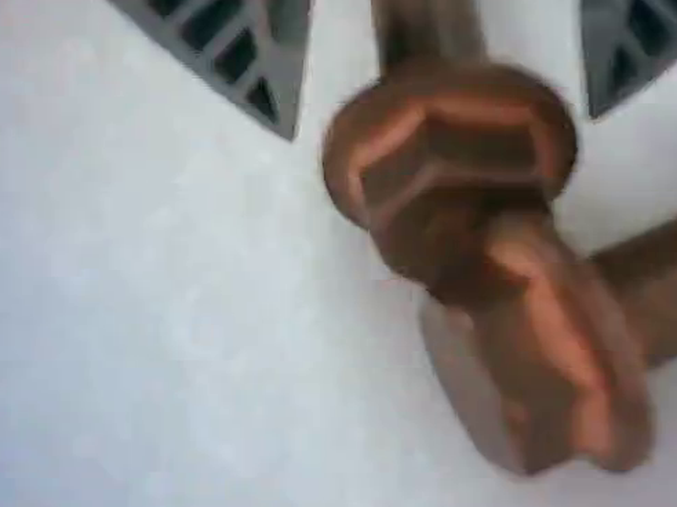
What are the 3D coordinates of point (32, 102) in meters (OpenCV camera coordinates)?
(-0.064, -0.032, 0.134)

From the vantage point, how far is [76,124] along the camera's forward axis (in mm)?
137

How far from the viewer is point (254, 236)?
0.151 meters

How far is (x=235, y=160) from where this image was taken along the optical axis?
0.460 feet

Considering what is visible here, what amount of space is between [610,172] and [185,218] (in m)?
0.100

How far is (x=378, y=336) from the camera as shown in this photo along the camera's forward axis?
0.167 m

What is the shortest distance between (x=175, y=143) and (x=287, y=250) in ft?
0.118

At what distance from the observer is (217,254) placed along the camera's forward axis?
0.505 feet

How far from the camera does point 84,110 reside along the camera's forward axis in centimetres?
13.5

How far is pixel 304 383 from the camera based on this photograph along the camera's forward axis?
0.578 feet

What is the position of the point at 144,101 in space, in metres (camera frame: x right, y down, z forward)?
(-0.041, -0.032, 0.133)

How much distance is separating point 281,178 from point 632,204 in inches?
3.28

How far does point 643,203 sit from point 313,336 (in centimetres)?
8.9

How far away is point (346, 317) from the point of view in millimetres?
164

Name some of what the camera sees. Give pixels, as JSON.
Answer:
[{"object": "copper bolt", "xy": [451, 159]}]
